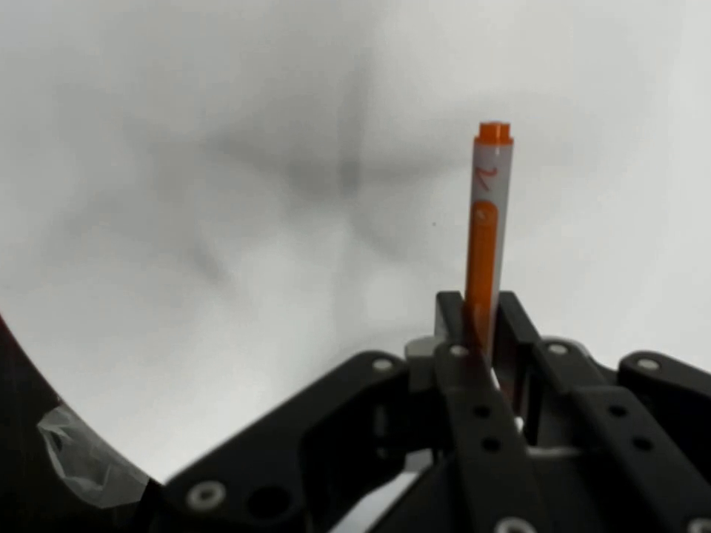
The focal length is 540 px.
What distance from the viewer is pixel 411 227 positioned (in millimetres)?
309

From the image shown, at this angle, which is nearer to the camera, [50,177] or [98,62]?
[98,62]

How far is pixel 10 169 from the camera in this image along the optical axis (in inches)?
11.33

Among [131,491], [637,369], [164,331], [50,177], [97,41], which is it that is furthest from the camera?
[131,491]

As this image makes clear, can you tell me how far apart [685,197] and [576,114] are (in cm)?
8.6

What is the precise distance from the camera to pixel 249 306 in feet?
1.074

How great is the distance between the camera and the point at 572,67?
0.903 ft

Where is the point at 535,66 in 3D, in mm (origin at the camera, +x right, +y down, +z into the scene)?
(92, -102, 275)

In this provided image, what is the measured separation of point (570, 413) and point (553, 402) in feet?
0.034

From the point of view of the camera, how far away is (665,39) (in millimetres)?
270

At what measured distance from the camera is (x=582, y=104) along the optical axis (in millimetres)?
283

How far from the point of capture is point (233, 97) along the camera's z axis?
276mm

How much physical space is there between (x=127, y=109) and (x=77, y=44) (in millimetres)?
35

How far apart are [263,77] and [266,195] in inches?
2.42

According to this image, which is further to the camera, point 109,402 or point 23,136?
point 109,402

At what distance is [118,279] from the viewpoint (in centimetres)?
31.7

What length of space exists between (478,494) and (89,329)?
30.9 cm

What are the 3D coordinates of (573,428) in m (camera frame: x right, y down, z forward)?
(0.041, 0.030, 0.100)

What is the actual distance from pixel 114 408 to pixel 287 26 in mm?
256

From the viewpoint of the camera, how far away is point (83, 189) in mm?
294

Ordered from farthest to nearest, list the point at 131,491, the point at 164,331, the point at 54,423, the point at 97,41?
1. the point at 131,491
2. the point at 54,423
3. the point at 164,331
4. the point at 97,41

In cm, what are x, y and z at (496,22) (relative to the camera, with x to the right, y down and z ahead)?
(7.0, -12.0, 26.6)
